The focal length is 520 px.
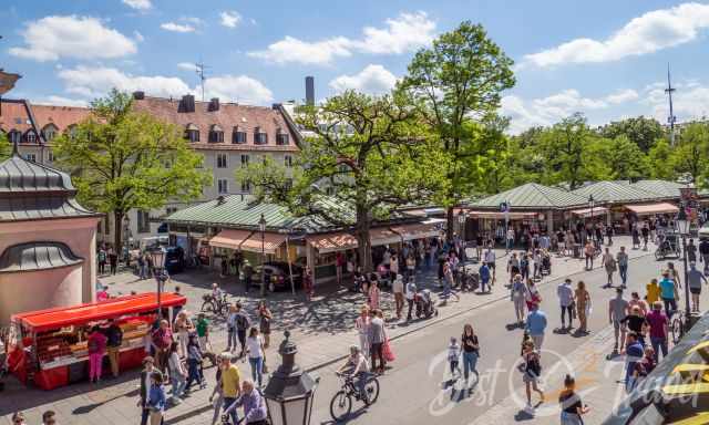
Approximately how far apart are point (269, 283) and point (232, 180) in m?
32.4

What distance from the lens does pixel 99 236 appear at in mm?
51688

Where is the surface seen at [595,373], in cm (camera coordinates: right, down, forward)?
(595, 398, 1290)

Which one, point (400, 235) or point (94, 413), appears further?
point (400, 235)

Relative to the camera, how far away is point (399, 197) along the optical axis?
23.4 m

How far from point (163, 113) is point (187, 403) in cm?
4751

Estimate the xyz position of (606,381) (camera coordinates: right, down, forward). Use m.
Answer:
(5.95, 3.99, 12.34)

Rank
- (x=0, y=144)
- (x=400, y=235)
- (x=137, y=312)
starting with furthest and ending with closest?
(x=0, y=144) > (x=400, y=235) > (x=137, y=312)

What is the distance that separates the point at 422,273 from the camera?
2964 centimetres

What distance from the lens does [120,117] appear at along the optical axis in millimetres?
37531

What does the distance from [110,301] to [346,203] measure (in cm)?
1396

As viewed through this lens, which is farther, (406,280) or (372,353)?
(406,280)

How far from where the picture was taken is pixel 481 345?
15.7 m

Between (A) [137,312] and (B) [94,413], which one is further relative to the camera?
(A) [137,312]

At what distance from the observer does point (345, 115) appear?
24.5m

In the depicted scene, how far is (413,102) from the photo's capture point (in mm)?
24797

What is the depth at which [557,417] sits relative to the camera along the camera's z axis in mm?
10633

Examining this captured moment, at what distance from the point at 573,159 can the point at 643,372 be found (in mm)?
46250

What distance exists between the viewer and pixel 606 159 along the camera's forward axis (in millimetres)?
63969

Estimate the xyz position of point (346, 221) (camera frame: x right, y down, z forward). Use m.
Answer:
(-0.42, 0.48, 26.64)

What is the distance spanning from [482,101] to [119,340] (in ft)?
80.9

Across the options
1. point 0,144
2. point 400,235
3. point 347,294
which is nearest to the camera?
point 347,294

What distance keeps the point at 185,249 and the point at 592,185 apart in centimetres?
3598
